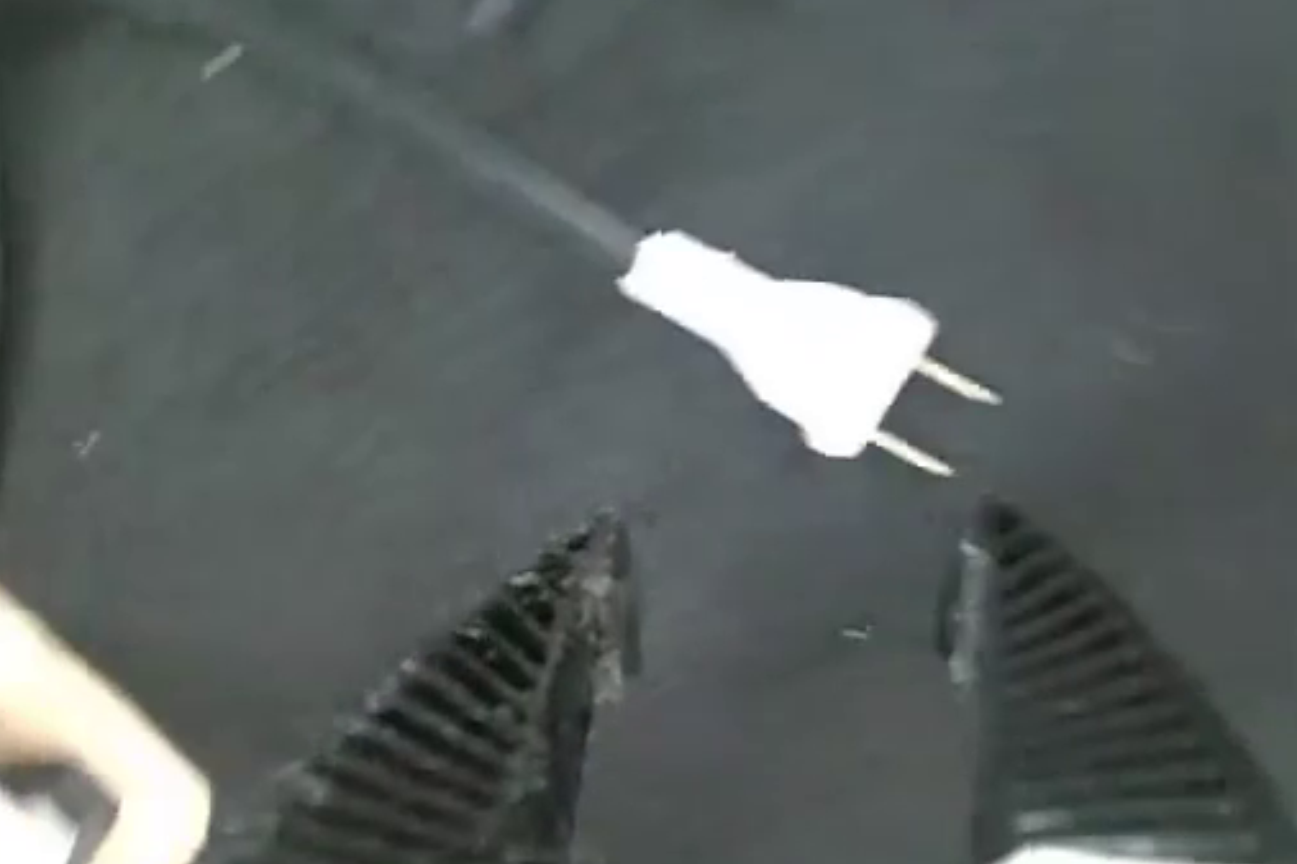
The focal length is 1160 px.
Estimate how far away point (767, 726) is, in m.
0.196
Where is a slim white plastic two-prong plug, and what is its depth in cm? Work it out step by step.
Position in the image: (826, 352)
Edges: (786, 417), (825, 284)
Size in the image = √((825 − 786)² + (417 − 284)²) = 139 px
Actual size ≈ 2.0 cm
Depth = focal length × actual size / size in the image = 1160 × 2.0 / 139 = 16.7 cm
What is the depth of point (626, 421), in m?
0.172
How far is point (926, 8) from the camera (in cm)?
15.6
